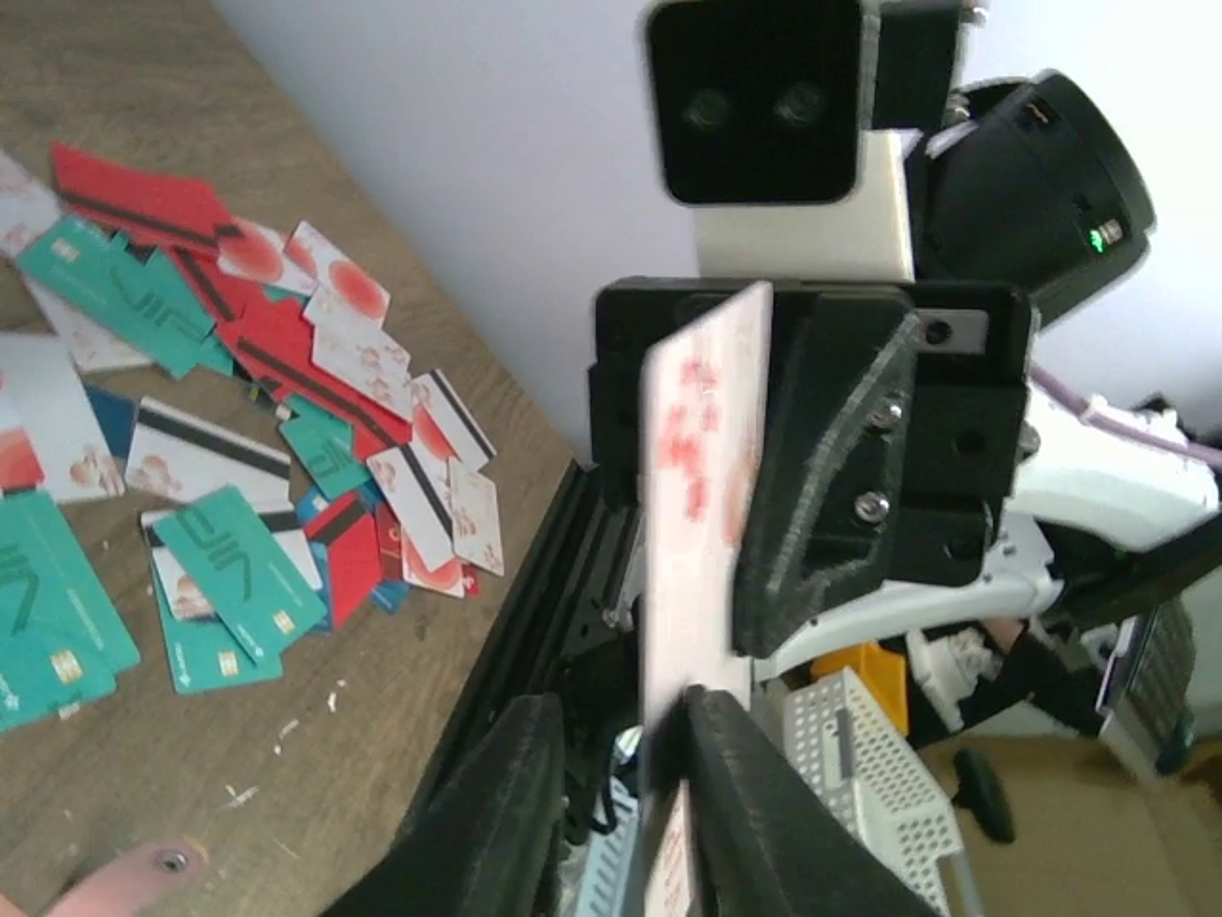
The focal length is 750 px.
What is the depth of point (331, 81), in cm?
67.3
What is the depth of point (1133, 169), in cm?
20.0
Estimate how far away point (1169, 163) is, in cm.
59.6
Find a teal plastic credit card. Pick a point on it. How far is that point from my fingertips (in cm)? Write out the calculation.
Where the fingertips would meet: pixel (623, 737), depth ≈ 9.5 cm
Teal plastic credit card: pixel (205, 654), depth ≈ 34.7 cm
Ahead = object depth − fingertip depth = 34.7 − 9.5 = 25.2 cm
Right of the fingertips ≈ -19.4 cm
Down from the fingertips ≈ 5.4 cm
Straight-line distance = √(ahead² + right² + down²) = √(25.2² + (-19.4)² + 5.4²) = 32.3 cm
